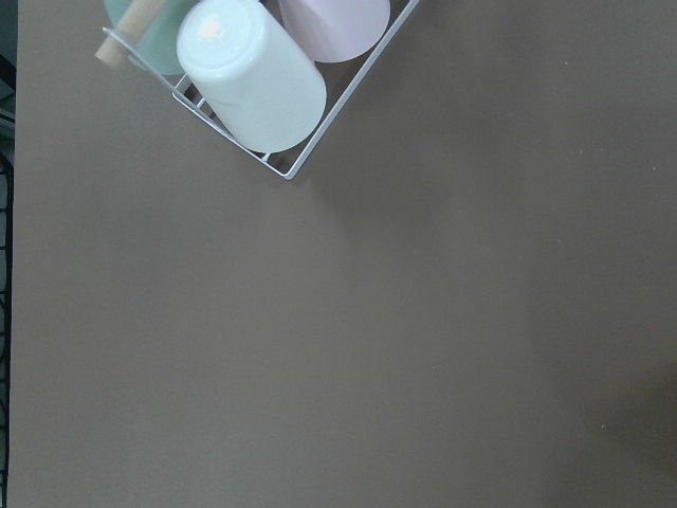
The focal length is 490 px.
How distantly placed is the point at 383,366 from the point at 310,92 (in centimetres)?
22.0

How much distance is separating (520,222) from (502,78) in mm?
120

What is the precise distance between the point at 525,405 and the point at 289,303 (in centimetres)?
20.5

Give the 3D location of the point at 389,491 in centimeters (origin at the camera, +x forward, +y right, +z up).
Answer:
(39.5, 4.1, -18.9)

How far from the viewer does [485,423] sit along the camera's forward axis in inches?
15.27

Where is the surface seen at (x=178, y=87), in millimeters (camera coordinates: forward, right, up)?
(439, -143, 151)

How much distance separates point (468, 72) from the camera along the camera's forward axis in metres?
0.408

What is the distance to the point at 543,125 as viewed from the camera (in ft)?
1.299

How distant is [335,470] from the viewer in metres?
0.403

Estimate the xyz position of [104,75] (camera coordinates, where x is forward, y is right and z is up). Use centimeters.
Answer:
(45.8, -21.9, 16.9)

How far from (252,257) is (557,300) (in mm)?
252

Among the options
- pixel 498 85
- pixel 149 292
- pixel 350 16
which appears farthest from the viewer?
pixel 149 292

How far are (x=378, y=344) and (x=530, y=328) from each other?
0.121 metres

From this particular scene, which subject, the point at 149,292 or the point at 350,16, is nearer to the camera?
the point at 350,16

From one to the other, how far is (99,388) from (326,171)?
278mm

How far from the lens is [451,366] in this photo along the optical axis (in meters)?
0.395

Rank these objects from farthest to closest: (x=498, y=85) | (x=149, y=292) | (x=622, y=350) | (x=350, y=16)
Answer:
(x=149, y=292), (x=498, y=85), (x=622, y=350), (x=350, y=16)

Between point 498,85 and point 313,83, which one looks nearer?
point 313,83

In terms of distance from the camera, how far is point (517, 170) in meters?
0.397

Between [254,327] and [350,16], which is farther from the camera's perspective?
[254,327]

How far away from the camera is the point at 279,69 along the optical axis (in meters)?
0.284

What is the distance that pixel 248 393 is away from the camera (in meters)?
0.418

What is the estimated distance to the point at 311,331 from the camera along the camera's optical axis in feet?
1.356
